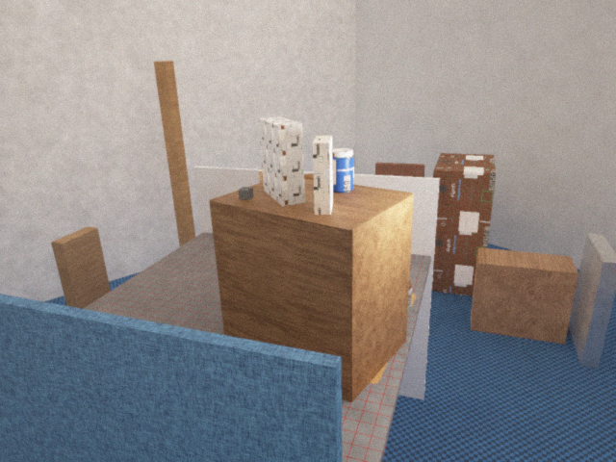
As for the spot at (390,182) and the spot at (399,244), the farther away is the spot at (390,182).
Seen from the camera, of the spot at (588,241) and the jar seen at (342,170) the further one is the spot at (588,241).
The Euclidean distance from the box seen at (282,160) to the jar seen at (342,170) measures 0.19 m.
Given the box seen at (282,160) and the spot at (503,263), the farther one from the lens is the spot at (503,263).
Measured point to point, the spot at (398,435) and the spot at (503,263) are 1.15 m apart.
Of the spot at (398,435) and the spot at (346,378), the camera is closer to the spot at (346,378).
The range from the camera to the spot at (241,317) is 1.29 m.
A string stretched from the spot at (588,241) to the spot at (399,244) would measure 1.83 m.
